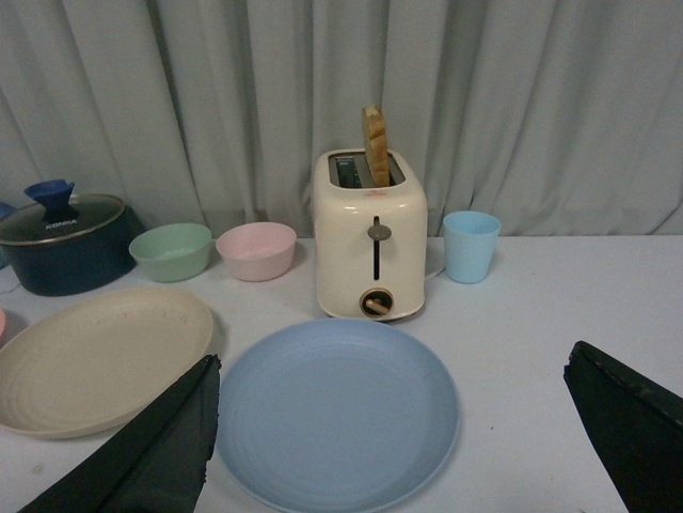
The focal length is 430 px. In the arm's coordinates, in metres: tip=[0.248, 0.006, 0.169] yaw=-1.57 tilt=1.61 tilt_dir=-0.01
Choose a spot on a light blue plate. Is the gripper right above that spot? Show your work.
Light blue plate: pixel (336, 410)
Going straight down, the gripper lands: below the picture
Error right in the picture ≈ -0.020 m
Error up in the picture ≈ 0.215 m
Picture right, in the arm's axes = (cos(yaw), sin(yaw)) = (cos(-1.57), sin(-1.57)) = (0.001, -1.000)
Picture up, in the arm's axes = (-sin(yaw), cos(yaw)) = (1.000, 0.001)
Move = error right × picture right + error up × picture up = -0.020 × (0.001, -1.000) + 0.215 × (1.000, 0.001) = (0.215, 0.020) m
New position = tip + move = (0.248, 0.006) + (0.215, 0.020) = (0.463, 0.026) m
Length of the move = √(0.215² + 0.020²) = 0.216 m
Lined up (within 0.02 m)? 0.216 ≥ 0.02, so no
